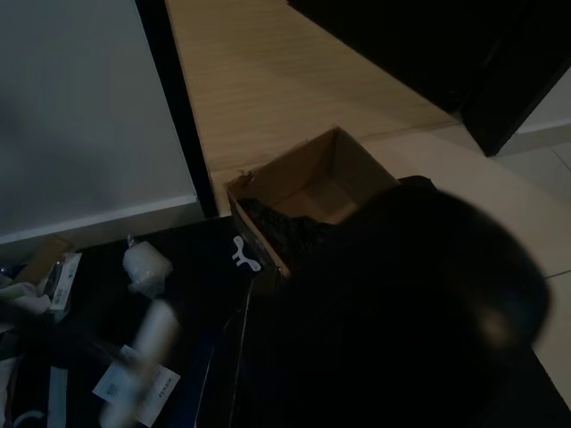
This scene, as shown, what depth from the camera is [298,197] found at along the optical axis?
2.530ft

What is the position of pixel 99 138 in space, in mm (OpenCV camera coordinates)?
(-260, -99, 505)

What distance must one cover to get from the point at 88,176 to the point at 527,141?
975mm

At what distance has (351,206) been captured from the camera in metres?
0.767

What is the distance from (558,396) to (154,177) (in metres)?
0.772

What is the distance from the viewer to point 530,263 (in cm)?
9.8

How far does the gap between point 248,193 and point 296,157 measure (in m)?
0.115

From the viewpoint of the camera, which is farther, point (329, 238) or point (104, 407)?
point (104, 407)

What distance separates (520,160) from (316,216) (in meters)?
0.564

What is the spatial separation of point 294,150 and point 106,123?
31.0 centimetres

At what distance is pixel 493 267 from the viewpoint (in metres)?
0.093

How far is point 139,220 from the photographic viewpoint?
26.26 inches

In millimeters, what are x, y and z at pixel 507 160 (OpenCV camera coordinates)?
(558, -120, 896)

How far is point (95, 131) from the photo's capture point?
493mm

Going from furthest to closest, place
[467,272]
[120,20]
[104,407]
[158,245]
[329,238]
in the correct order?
[158,245] → [104,407] → [120,20] → [329,238] → [467,272]

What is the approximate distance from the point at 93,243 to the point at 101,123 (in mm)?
288

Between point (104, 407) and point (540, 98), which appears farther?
point (540, 98)

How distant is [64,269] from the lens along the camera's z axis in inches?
25.43

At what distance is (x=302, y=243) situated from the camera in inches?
25.20

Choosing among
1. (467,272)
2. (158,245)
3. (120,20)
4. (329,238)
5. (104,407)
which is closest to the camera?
(467,272)

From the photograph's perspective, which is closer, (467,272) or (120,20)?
(467,272)

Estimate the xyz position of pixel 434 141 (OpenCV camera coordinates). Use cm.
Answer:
(38.4, -17.2, 91.5)

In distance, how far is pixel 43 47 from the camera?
1.270 ft
